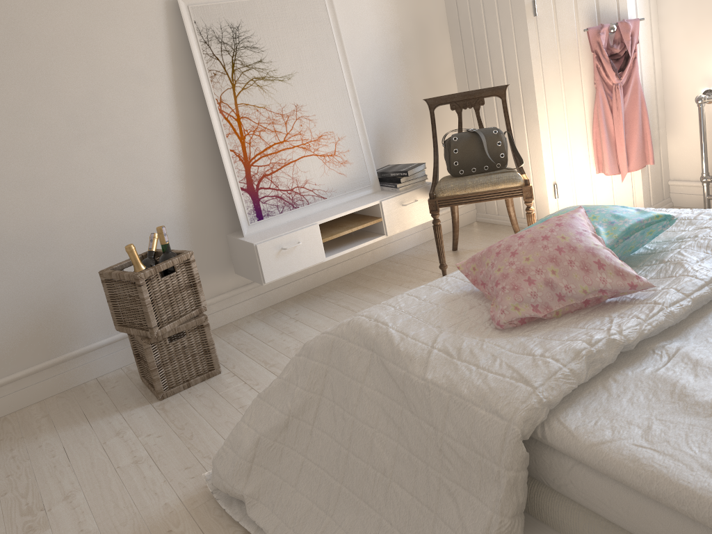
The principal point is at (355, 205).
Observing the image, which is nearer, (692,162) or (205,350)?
(205,350)

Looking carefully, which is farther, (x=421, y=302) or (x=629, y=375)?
(x=421, y=302)

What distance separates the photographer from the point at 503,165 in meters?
3.19

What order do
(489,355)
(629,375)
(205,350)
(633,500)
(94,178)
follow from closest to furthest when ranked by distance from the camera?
1. (633,500)
2. (629,375)
3. (489,355)
4. (205,350)
5. (94,178)

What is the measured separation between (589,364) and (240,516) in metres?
1.08

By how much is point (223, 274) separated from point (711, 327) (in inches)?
91.0

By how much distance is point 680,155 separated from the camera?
3.53 m

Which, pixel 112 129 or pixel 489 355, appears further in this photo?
pixel 112 129

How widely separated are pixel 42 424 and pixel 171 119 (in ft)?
4.64

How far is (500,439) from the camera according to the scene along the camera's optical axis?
42.7 inches

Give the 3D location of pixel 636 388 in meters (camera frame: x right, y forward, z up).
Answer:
(0.52, 1.13, -0.34)

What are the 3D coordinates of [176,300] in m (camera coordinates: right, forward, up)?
(-0.73, 2.49, -0.39)

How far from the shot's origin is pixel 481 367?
1247 mm

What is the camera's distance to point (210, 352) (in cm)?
257

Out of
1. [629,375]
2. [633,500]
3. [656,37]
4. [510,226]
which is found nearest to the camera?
[633,500]

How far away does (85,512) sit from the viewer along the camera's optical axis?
1.86m

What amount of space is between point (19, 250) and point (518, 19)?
2.74m

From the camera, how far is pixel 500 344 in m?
1.31

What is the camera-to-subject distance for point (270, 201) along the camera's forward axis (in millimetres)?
3077

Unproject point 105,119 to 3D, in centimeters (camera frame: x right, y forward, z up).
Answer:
(-112, 274, 38)

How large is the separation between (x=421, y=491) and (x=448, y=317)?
0.42 meters

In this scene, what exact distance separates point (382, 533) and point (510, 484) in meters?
0.41

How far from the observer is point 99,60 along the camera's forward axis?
106 inches
